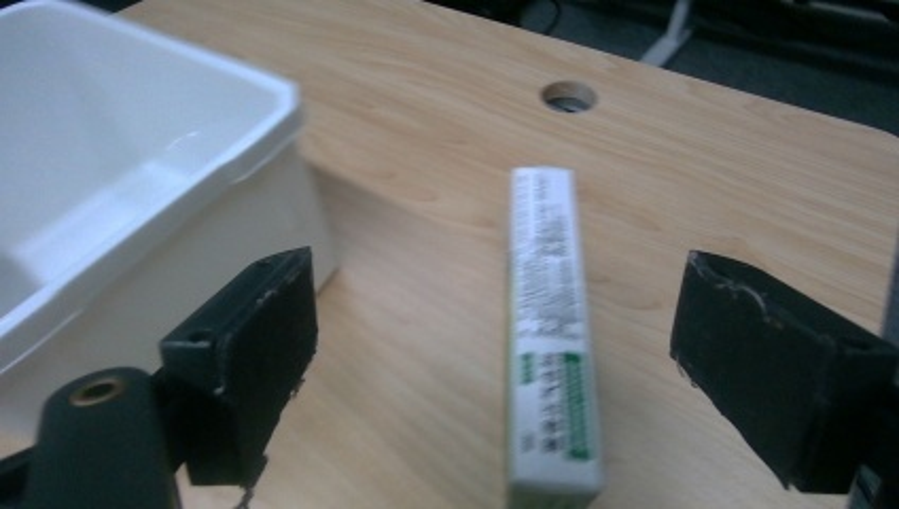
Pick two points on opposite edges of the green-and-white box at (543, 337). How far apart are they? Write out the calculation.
Actual span: about 2.7 cm
Endpoints: (509, 337), (586, 337)
Span in the image = 586 - 509 = 77 px
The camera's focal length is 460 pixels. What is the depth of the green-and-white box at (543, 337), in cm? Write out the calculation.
Depth = focal length * actual span / span in the image = 460 * 2.7 / 77 = 16.1 cm
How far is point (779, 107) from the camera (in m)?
0.388
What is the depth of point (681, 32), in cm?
158.6
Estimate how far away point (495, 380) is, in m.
0.255
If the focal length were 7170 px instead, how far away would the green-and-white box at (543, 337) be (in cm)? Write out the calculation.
Depth = focal length * actual span / span in the image = 7170 * 2.7 / 77 = 251.4 cm
